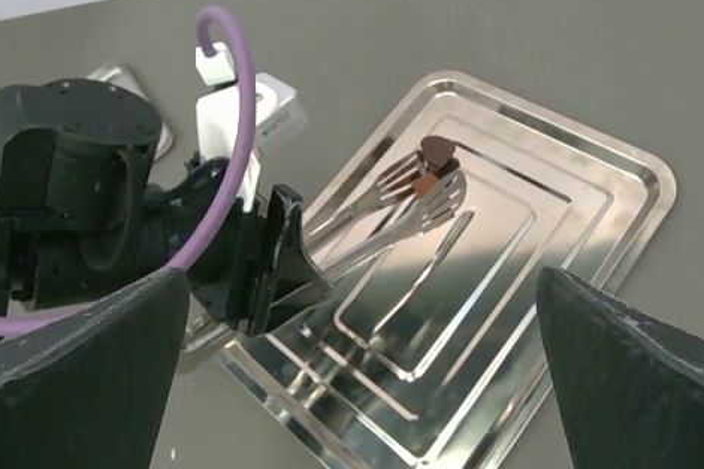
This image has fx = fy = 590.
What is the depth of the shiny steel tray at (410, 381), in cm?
49.1
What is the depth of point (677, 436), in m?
0.08
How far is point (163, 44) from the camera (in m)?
0.74
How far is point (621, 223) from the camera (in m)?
0.47
